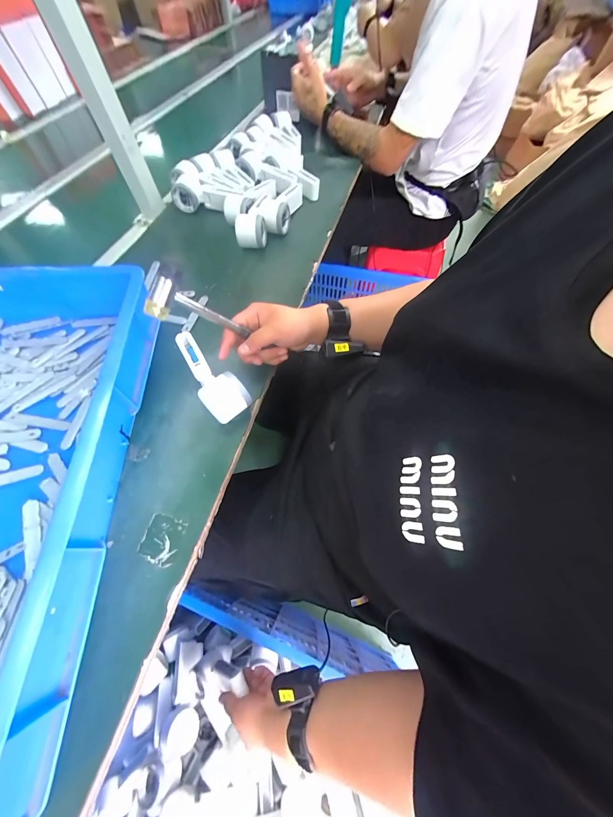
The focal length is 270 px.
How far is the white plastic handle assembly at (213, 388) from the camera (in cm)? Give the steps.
Opposite edges: (175, 336), (241, 412)
Actual span ≈ 15.3 cm
Span in the image = √((241 − 175)² + (412 − 336)²) = 101 px
Depth = focal length × actual span / span in the image = 270 × 15.3 / 101 = 40.9 cm
